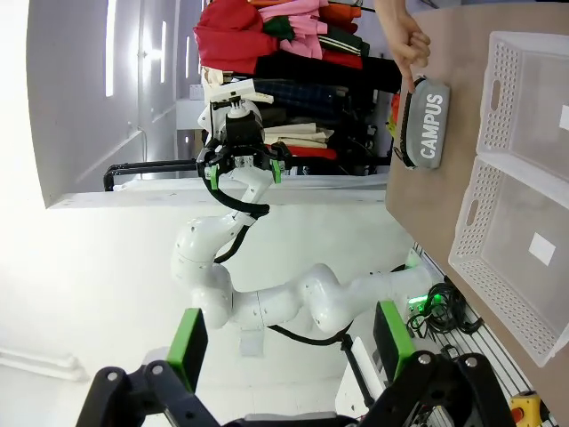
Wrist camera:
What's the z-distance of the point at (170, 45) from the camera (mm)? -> ~5001 mm
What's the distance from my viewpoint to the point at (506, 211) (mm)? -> ~483 mm
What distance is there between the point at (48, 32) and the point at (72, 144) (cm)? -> ~90.5 cm
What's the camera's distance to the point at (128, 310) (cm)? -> ~206.7 cm
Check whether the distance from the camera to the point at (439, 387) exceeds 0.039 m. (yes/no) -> Yes
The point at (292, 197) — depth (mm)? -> ~1997 mm
